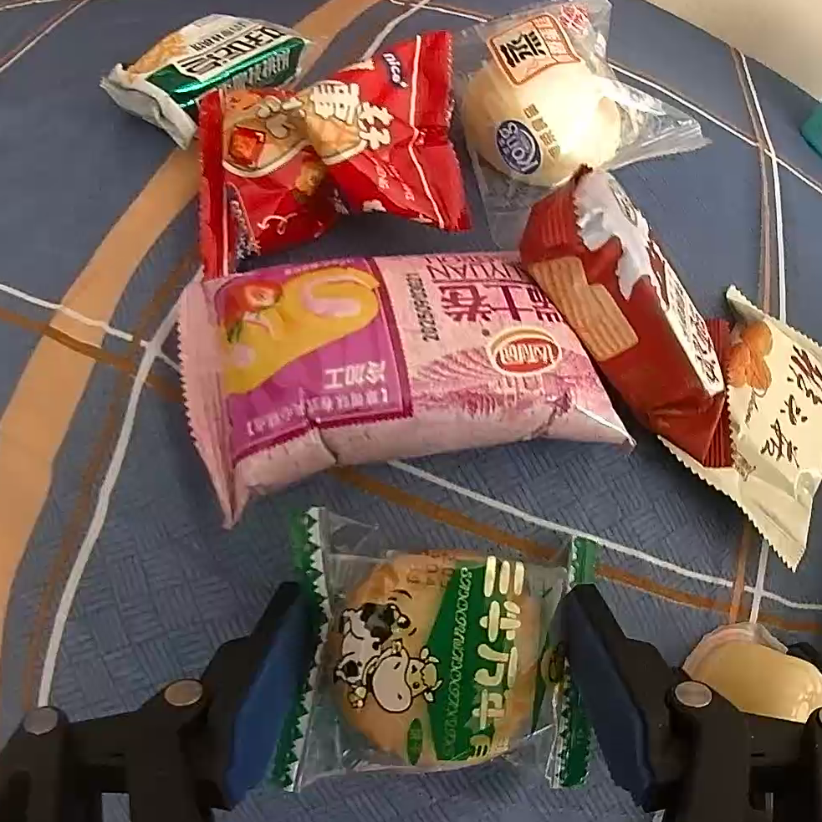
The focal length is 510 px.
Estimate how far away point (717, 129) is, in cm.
19.4
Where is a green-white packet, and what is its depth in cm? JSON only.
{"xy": [439, 664], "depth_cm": 10.3}
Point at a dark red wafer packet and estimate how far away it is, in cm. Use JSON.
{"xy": [592, 252], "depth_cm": 10.6}
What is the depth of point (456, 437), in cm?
11.2
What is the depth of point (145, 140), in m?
0.15
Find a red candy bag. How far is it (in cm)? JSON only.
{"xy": [379, 120], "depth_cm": 12.0}
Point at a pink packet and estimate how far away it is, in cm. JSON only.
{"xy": [346, 362], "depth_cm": 9.9}
